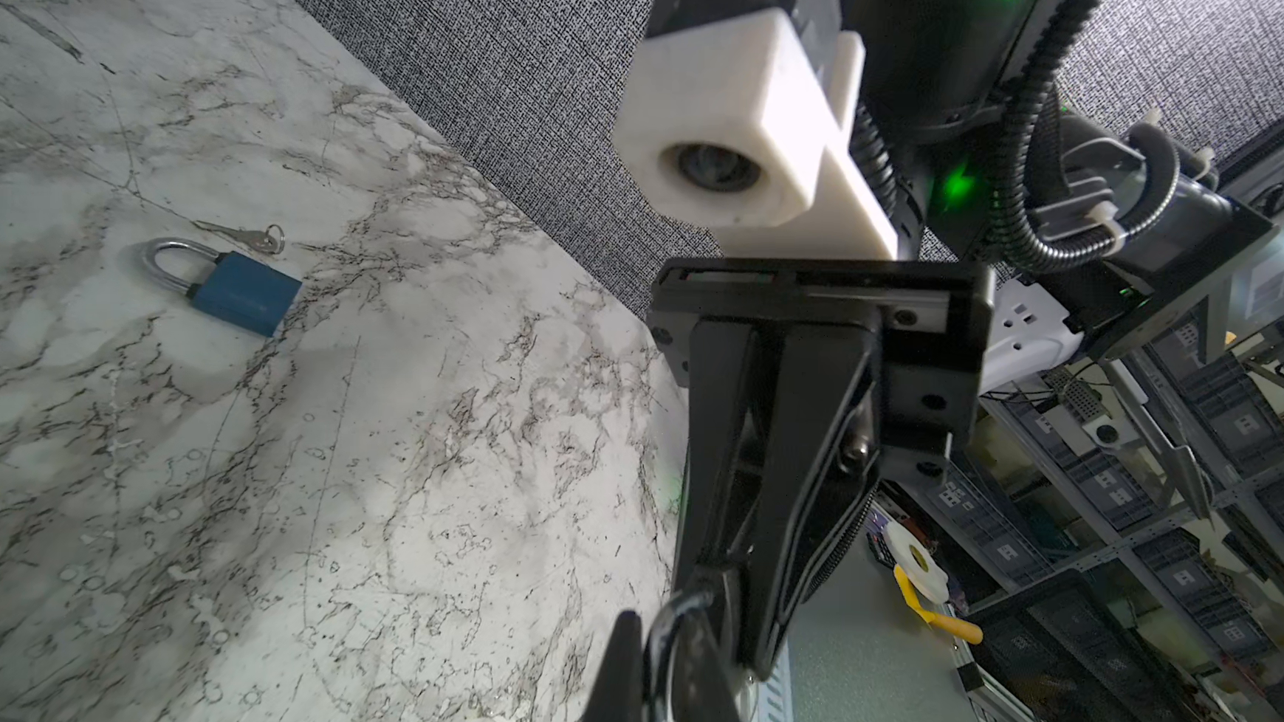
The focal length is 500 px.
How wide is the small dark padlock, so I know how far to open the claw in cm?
3.7
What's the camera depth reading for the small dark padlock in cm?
28.7
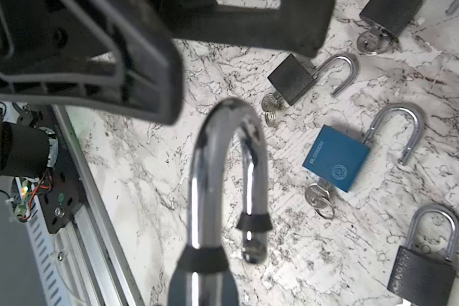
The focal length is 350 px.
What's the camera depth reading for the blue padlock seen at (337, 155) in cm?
25.4
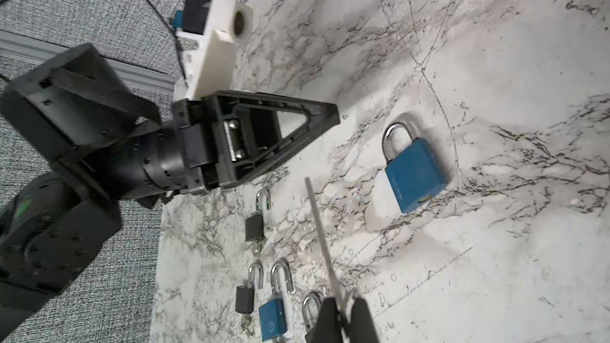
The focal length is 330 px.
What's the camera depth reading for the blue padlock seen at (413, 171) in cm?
25.5
